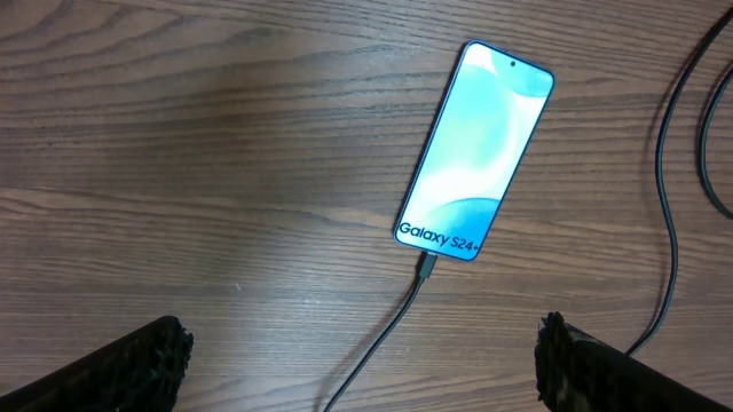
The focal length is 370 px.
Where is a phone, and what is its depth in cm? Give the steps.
Position in the image: (499, 89)
Edge pixels: (434, 252), (513, 56)
Size in pixels = sqrt((513 - 434)^2 + (252 - 56)^2) = 211 px
True size: about 16.0 cm
Distance from the camera = focal length * true size / size in pixels = 370 * 16.0 / 211 = 28.1 cm
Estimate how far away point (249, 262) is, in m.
0.296
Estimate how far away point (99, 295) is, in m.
0.287
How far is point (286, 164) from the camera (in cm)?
27.7
